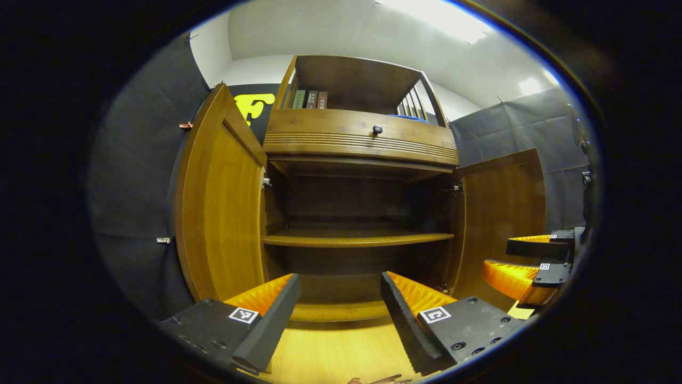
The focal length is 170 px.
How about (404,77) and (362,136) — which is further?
(404,77)

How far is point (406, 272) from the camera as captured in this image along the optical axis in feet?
2.255

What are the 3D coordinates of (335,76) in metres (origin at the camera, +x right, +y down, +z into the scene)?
(-0.019, -0.658, 0.651)

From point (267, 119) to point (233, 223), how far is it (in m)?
0.859

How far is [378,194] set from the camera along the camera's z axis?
78.3 centimetres

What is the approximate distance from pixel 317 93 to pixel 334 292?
100.3 cm

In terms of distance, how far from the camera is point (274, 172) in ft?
1.541

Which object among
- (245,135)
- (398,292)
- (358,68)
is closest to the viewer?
(398,292)

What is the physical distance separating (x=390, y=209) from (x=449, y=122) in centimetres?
120.1

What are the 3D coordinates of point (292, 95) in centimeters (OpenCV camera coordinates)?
(-20.0, -48.1, 60.0)

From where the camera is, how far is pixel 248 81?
0.862m

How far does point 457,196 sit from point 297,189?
64.1cm

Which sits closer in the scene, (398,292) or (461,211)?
(398,292)

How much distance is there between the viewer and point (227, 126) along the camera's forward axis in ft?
0.534

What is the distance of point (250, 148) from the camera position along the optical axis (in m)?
0.253

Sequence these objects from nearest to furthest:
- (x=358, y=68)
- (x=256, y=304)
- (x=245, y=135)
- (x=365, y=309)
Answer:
(x=256, y=304) < (x=245, y=135) < (x=365, y=309) < (x=358, y=68)

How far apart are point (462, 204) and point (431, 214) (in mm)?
173

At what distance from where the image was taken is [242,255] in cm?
23.3

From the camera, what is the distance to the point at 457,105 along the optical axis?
1.451 metres

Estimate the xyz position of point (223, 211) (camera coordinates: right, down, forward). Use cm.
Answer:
(-14.8, 2.5, 18.1)

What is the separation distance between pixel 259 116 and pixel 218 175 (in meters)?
0.883

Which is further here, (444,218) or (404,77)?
(404,77)

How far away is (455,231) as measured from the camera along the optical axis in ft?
1.369
